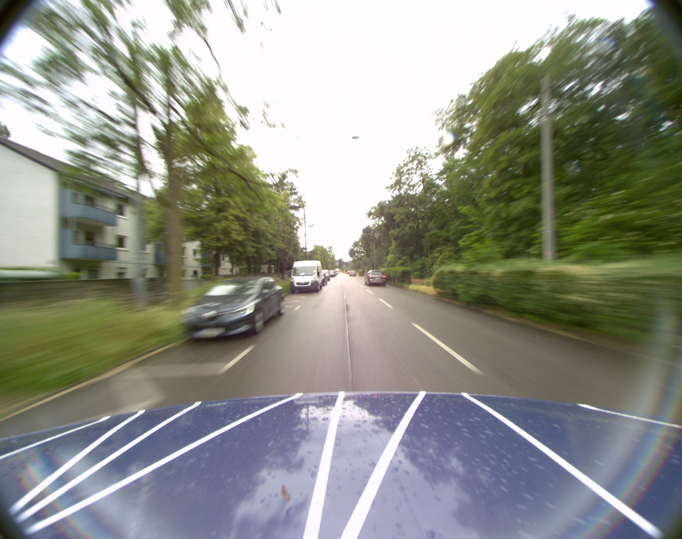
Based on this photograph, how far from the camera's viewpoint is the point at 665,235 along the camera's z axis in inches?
342

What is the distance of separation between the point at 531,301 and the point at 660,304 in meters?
2.68

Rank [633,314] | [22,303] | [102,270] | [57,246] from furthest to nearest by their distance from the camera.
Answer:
[102,270] → [57,246] → [22,303] → [633,314]

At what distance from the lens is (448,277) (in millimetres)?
11430

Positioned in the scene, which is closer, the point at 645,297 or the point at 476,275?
the point at 645,297

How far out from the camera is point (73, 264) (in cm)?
1683

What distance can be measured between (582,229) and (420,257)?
24443mm

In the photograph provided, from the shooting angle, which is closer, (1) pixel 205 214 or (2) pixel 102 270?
(1) pixel 205 214

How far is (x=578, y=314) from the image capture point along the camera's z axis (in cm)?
557

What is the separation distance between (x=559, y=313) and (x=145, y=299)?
46.0 ft

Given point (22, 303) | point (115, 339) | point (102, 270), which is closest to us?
point (115, 339)

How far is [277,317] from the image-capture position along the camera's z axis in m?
8.52

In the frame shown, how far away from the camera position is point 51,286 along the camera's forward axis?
6889mm

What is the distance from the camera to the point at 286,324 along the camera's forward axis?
7660 millimetres

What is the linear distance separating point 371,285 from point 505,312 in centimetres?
1405

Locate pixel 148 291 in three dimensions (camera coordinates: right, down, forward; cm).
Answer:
(-823, 83, 1014)

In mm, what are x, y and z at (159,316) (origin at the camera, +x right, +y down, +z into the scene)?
(-5288, 1276, 6917)

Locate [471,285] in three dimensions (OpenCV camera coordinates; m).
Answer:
(5.03, 0.51, 9.35)

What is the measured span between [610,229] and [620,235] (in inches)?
16.8

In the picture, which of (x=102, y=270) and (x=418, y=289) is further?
(x=102, y=270)

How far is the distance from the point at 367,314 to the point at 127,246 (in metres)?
23.7

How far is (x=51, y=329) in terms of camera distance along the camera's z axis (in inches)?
169

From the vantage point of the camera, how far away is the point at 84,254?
53.1ft
